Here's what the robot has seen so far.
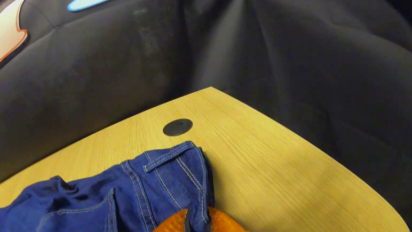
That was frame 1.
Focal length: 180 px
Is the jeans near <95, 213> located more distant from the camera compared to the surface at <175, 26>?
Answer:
no
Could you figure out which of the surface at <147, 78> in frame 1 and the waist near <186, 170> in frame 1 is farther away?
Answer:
the surface at <147, 78> in frame 1
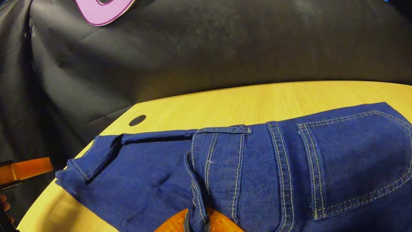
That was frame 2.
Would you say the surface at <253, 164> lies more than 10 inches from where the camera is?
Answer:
no
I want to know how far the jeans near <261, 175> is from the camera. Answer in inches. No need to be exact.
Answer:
about 6 inches
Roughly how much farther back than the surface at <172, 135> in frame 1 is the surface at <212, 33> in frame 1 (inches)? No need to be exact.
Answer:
about 6 inches
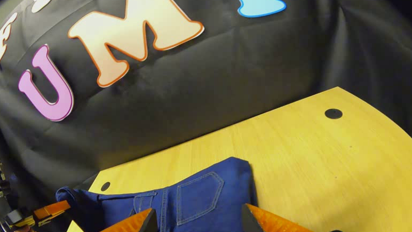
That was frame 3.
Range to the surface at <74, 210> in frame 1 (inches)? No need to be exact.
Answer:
about 5 inches
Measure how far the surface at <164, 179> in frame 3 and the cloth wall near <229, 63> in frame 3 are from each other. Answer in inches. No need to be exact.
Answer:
about 18 inches
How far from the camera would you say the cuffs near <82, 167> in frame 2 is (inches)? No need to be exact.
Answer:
about 9 inches
